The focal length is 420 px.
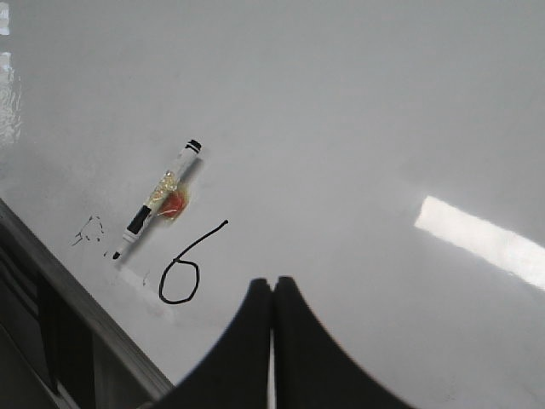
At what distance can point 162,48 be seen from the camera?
0.537 m

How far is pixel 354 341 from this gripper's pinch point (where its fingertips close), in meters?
0.239

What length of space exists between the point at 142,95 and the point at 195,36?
0.101 meters

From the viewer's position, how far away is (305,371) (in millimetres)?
71

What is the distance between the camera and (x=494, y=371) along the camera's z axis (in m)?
0.299

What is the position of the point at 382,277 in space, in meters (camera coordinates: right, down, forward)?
(0.089, 0.068, 0.346)

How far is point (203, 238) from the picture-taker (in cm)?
40.7

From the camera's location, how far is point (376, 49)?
1.450 feet

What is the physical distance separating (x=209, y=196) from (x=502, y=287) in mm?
271

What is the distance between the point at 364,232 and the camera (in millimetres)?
366

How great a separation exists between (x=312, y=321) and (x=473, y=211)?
30.3cm

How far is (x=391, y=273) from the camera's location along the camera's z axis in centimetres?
34.5

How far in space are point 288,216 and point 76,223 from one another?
0.240 meters

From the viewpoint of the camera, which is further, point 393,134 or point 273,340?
point 393,134

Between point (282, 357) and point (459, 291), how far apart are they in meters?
0.282

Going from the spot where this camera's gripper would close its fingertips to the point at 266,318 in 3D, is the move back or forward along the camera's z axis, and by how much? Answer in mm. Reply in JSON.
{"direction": "back", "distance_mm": 28}

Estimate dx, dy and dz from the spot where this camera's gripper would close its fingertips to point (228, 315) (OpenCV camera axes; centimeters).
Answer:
(-4.2, 7.4, 25.1)

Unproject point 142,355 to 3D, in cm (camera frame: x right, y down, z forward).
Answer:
(-11.7, 14.1, 37.0)

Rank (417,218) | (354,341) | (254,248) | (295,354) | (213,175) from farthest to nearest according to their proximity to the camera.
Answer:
(213,175) → (254,248) → (417,218) → (354,341) → (295,354)

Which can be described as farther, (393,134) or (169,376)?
(393,134)

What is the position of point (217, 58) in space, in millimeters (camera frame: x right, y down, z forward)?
(-70, -165, 503)

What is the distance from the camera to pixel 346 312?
13.48 inches

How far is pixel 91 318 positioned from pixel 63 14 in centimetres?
47.6

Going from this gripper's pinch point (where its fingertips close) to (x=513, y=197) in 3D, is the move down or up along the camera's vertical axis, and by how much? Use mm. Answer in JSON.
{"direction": "up", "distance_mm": 30}

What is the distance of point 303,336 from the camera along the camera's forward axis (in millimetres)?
82

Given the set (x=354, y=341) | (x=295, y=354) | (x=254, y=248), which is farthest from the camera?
(x=254, y=248)

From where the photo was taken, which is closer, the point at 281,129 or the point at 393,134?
the point at 393,134
